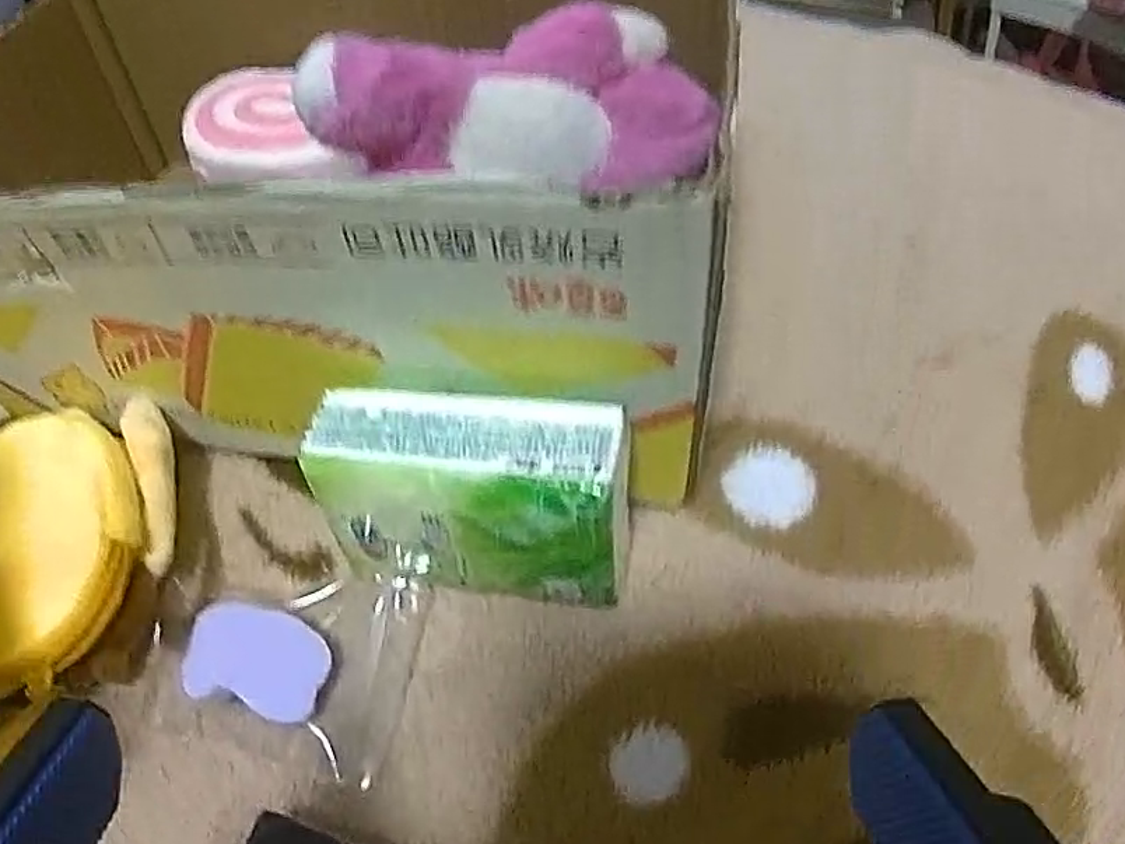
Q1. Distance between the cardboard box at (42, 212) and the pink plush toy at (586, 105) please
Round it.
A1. I get 13cm.

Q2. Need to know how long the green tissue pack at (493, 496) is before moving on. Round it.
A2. Roughly 7cm at its longest.

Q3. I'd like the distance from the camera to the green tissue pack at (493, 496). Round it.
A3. The depth is 19cm.

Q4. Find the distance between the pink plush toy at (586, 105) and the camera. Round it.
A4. About 20cm.

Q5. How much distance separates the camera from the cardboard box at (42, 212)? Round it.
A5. Its depth is about 18cm.

